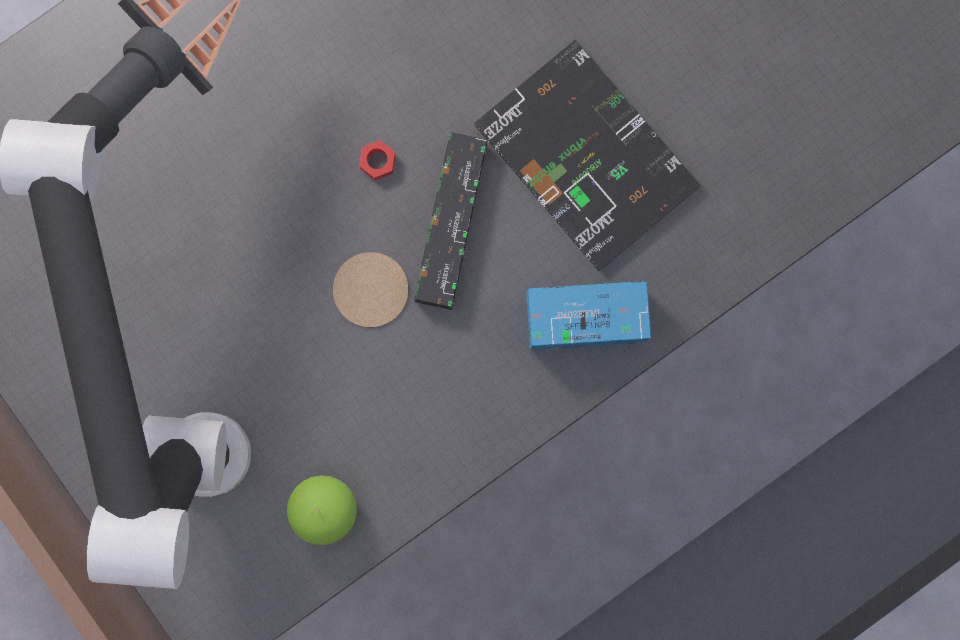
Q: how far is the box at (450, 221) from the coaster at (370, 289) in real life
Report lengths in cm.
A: 12 cm
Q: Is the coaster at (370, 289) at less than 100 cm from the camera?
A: no
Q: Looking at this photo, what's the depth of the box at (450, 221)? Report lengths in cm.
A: 187 cm
